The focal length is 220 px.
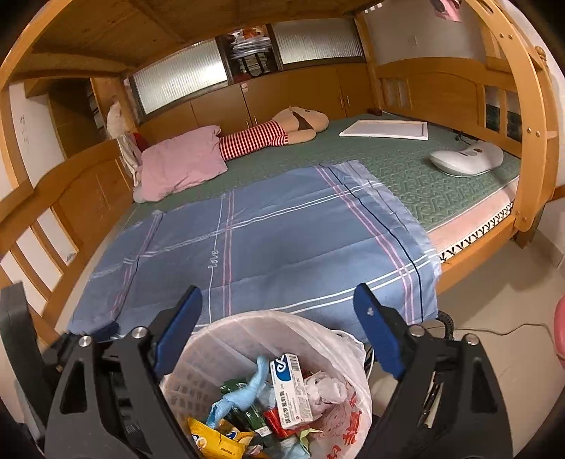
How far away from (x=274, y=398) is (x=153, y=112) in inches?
73.50

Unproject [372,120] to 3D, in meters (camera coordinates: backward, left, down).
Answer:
(-1.257, -0.630, -0.742)

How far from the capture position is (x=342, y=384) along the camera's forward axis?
22.6 cm

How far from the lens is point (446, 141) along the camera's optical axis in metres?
0.760

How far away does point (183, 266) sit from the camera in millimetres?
521

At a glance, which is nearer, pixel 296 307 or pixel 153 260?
pixel 296 307

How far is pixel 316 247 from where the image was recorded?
17.87 inches

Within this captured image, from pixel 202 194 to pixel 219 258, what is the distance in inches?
19.29

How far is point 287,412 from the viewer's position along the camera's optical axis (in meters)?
0.240

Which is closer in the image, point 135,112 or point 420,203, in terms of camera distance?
point 420,203

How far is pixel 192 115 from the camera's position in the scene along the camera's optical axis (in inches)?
53.36

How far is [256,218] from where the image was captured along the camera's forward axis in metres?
0.615

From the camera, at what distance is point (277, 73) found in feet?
4.285

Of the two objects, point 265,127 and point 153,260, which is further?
point 265,127

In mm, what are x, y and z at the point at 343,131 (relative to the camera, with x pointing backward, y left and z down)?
(-1139, -370, -569)

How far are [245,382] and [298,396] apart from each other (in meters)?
0.101

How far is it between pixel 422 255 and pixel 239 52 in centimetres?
185.6
